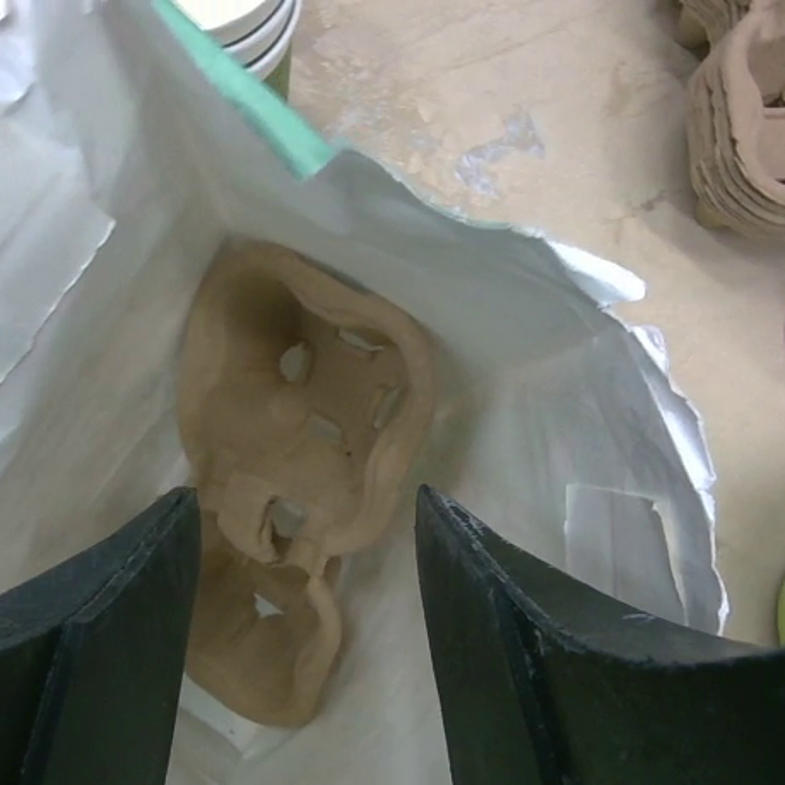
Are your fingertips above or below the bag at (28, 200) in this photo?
Below.
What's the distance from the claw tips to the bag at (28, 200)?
0.09 meters.
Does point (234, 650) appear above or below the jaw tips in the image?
Below.
